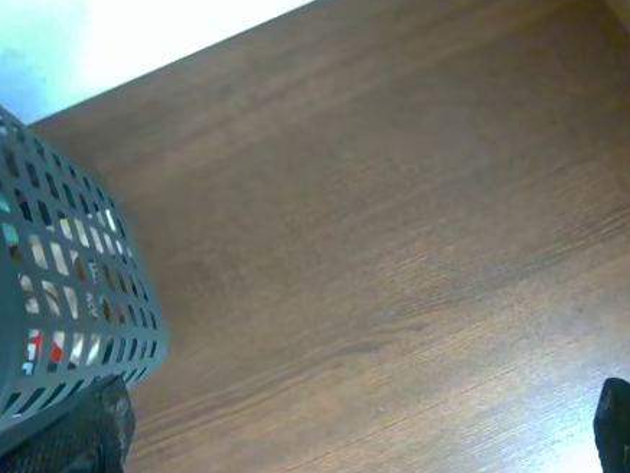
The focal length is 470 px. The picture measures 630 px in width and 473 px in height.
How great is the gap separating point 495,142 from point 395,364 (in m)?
0.27

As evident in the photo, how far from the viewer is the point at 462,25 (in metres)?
0.56

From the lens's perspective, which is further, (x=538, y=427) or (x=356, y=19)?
(x=356, y=19)

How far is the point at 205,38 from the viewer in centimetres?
59.6

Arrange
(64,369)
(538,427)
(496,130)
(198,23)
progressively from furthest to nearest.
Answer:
(198,23) → (496,130) → (538,427) → (64,369)

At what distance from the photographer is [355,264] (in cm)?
50.7

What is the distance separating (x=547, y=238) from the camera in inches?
18.90

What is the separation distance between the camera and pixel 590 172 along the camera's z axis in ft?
1.60

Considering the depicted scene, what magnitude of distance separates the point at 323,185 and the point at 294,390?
0.732 ft

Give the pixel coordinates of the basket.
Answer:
[39, 261]

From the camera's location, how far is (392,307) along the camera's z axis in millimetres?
489

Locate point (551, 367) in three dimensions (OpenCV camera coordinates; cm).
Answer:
(23.8, 13.2, 44.9)

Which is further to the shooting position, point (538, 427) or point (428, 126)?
point (428, 126)

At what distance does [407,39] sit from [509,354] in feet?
1.27

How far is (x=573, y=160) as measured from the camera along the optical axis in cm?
49.6

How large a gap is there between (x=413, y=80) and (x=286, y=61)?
15.9 cm

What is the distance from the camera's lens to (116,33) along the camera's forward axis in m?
0.54

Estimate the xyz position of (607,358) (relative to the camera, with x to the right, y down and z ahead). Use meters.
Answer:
(0.295, 0.123, 0.442)
